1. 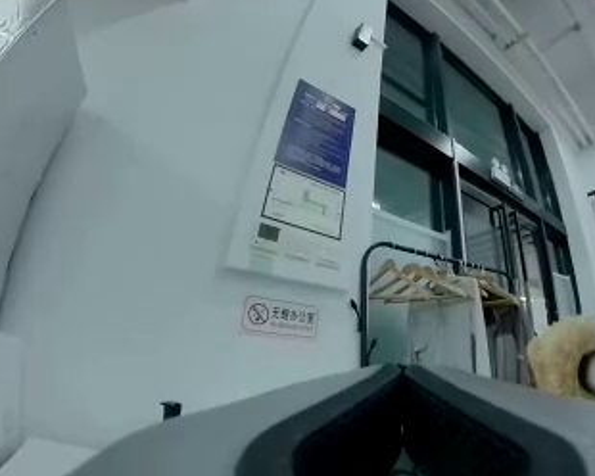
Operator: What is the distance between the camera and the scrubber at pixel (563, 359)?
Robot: 109 millimeters.
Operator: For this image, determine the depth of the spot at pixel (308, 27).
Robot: 1345 millimeters.
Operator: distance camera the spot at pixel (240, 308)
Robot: 906 millimeters.
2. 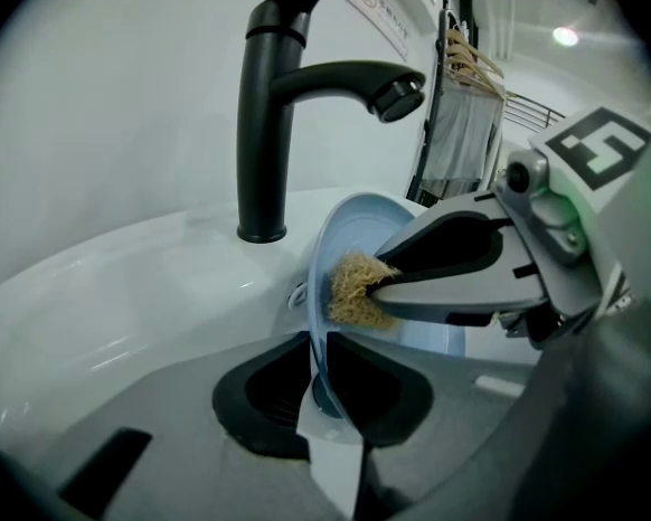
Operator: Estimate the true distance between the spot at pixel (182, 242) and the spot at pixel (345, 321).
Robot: 142 millimeters.
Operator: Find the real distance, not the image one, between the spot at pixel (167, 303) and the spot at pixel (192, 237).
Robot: 62 millimeters.
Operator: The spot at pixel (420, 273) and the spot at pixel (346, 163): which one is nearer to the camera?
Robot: The spot at pixel (420, 273).
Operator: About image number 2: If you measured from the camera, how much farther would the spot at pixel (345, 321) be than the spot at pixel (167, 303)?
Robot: 46 millimeters.
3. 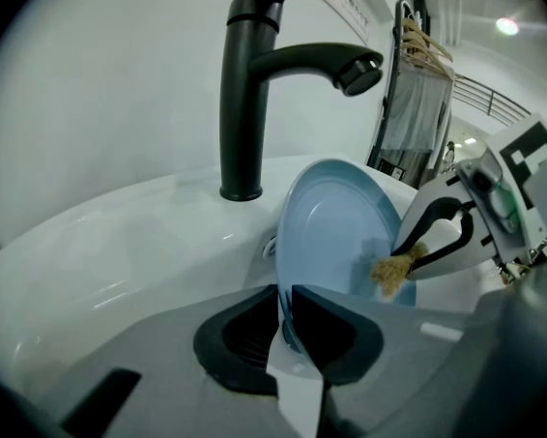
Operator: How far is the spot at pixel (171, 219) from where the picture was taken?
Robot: 111 millimeters.
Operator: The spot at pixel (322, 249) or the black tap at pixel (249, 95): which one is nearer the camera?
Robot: The black tap at pixel (249, 95).
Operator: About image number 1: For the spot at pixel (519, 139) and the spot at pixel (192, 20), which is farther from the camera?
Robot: The spot at pixel (519, 139).
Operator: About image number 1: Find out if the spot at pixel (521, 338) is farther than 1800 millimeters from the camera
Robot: Nope.
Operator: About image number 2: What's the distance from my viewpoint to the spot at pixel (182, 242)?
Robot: 110 millimeters.
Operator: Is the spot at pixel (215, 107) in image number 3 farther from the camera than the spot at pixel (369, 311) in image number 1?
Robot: Nope.
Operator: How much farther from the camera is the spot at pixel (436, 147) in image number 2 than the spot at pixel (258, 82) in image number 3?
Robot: 571 millimeters.
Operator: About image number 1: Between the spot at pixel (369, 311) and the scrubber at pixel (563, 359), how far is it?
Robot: 970 millimeters.
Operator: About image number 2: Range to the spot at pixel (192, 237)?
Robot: 116 millimeters.
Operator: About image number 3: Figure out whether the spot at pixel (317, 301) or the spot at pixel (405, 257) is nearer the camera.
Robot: The spot at pixel (317, 301).
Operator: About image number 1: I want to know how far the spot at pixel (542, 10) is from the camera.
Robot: 2298 millimeters.
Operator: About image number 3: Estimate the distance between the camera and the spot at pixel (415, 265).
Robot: 107 millimeters.
